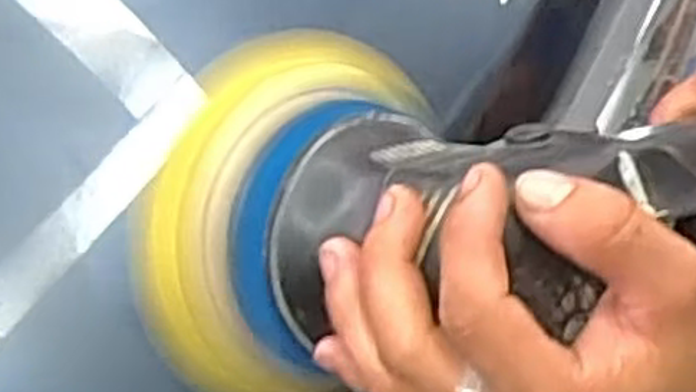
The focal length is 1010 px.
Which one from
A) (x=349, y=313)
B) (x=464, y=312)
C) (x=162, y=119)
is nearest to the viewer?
(x=464, y=312)

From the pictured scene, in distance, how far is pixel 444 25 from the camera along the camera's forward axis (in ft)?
1.613

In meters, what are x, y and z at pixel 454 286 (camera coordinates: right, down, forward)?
(0.030, 0.025, 0.284)

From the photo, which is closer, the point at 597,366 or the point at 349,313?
the point at 597,366

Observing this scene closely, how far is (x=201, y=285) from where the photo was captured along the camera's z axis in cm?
36.1

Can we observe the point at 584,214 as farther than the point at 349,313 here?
No

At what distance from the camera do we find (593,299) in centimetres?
31.3

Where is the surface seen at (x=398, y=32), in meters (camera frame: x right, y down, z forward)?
(0.024, -0.078, 0.483)

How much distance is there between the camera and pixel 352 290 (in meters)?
0.319

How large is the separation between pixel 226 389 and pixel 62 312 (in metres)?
0.320

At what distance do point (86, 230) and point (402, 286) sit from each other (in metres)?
0.544

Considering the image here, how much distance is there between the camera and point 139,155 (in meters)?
0.782

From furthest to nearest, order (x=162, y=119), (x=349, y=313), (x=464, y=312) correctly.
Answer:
1. (x=162, y=119)
2. (x=349, y=313)
3. (x=464, y=312)

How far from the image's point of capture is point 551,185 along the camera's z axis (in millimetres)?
297

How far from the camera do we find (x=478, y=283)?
0.282m

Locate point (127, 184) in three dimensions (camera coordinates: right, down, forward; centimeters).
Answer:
(-17.3, -0.9, 78.4)

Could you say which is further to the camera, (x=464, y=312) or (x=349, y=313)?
(x=349, y=313)

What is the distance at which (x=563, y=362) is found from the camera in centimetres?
28.3

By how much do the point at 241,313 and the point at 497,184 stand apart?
0.118 metres

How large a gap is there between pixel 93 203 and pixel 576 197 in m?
0.576

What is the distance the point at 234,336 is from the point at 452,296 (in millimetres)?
111

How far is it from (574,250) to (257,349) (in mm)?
133

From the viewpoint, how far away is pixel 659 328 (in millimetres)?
285
